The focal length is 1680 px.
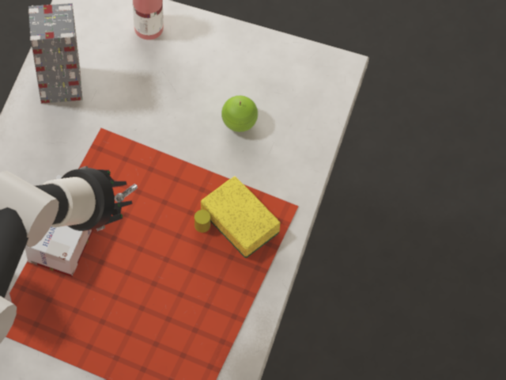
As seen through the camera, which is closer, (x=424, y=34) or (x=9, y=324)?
(x=9, y=324)

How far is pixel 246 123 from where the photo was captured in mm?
2684

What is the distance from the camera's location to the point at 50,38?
2572 millimetres

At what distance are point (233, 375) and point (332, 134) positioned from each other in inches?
17.63

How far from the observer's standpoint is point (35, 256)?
8.426 ft

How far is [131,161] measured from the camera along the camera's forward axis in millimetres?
2688

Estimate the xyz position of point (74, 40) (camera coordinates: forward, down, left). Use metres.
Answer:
(2.584, -0.229, 0.275)

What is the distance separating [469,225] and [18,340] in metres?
1.354

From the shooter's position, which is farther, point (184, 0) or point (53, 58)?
point (184, 0)

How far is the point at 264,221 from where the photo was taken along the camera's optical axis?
2.606m

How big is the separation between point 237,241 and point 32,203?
538mm

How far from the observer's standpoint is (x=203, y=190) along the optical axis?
2.667m

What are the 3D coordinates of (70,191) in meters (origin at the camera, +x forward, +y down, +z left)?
(2.207, 0.003, 0.240)

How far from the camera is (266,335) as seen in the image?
2556 millimetres

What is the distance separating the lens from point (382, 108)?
3737 mm

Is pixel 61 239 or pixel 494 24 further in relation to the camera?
pixel 494 24

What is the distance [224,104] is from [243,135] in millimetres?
61
